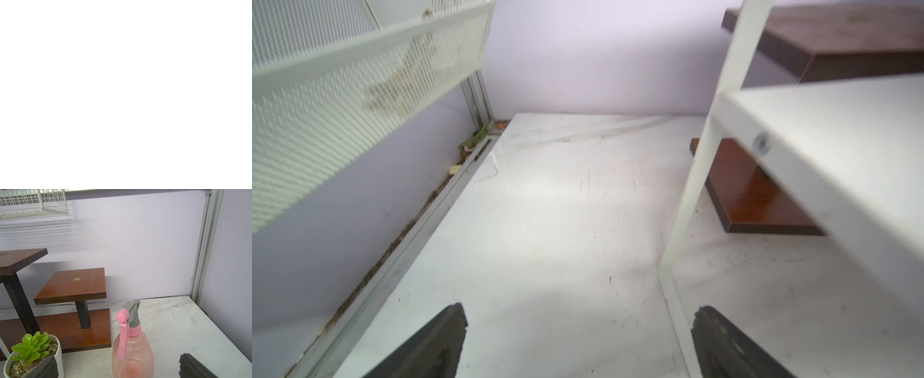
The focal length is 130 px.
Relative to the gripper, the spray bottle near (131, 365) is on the right.
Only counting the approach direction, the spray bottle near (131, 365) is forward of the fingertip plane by 0.083 m.
